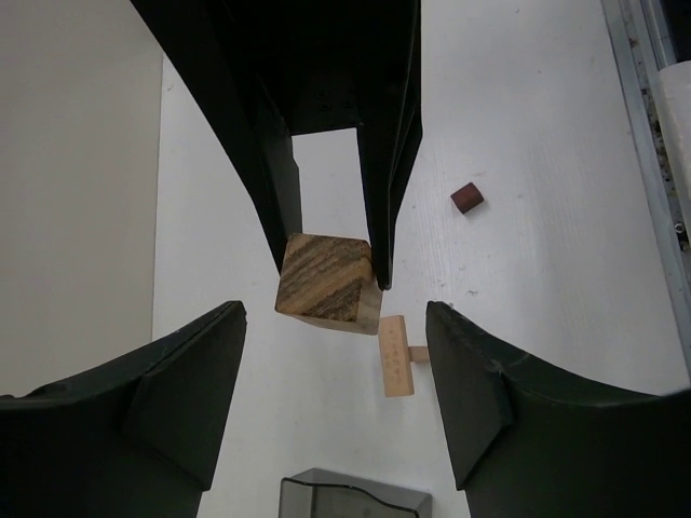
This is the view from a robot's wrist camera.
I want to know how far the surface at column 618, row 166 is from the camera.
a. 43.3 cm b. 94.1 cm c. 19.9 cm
a. 43.3 cm
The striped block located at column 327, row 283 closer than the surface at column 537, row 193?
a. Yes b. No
a. Yes
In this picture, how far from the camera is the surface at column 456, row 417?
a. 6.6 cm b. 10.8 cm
b. 10.8 cm
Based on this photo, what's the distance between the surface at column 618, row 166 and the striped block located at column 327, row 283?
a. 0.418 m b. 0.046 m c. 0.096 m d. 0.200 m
a. 0.418 m
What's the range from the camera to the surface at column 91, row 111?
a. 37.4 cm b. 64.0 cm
b. 64.0 cm
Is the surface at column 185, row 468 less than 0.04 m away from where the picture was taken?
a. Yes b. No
b. No
